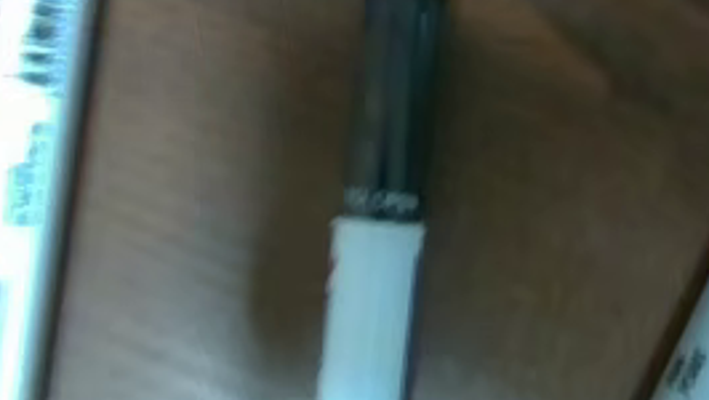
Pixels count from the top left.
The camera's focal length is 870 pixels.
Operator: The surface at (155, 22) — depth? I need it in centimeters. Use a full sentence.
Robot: The estimated depth of the surface at (155, 22) from the camera is 16.1 cm.
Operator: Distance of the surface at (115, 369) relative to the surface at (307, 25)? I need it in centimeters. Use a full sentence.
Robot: A string stretched from the surface at (307, 25) to the surface at (115, 369) would measure 7.3 cm.
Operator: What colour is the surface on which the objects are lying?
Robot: Brown
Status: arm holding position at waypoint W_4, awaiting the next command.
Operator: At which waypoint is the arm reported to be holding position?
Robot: The arm is reported to be holding position at waypoint W_4.
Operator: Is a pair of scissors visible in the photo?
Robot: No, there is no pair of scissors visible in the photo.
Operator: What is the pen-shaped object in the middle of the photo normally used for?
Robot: Writing or drawing
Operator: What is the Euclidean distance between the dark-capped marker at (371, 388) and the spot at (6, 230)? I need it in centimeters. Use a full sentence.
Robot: The estimated distance from the spot at (6, 230) to the dark-capped marker at (371, 388) is 6.8 cm.
